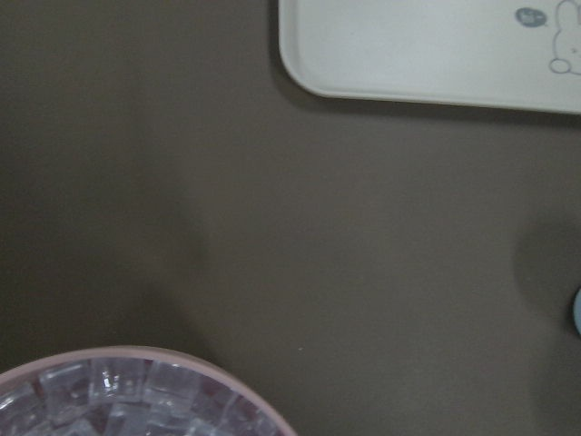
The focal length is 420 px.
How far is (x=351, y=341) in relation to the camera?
29.6 centimetres

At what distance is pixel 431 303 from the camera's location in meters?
0.307

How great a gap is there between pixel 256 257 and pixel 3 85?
0.638ft

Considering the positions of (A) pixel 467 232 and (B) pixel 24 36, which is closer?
(B) pixel 24 36

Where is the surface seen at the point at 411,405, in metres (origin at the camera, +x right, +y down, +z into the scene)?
(0.086, 0.132, 0.301)

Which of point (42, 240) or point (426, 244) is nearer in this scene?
point (42, 240)

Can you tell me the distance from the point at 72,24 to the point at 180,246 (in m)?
0.161

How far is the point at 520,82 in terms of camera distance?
327 millimetres

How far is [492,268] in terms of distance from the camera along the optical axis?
0.317 m

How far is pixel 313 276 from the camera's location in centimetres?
29.4

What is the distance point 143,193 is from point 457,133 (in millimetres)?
229

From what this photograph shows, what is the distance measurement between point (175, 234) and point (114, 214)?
4.0cm

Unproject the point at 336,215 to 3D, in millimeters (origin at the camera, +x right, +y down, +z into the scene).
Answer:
(32, -3, 298)

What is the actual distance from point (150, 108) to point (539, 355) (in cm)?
33.6

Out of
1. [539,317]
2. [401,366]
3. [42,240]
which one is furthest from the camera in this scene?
[539,317]

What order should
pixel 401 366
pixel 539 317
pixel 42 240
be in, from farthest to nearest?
pixel 539 317 > pixel 401 366 > pixel 42 240

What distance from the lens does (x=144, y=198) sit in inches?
10.91

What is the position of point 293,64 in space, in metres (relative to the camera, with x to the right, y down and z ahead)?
(0.002, -0.108, 0.294)

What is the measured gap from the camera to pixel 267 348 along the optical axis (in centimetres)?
28.6

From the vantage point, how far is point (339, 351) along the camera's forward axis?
0.965 feet

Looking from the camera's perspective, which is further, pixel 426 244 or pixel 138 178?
pixel 426 244

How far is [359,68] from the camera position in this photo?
305 mm

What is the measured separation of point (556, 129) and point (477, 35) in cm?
9.7
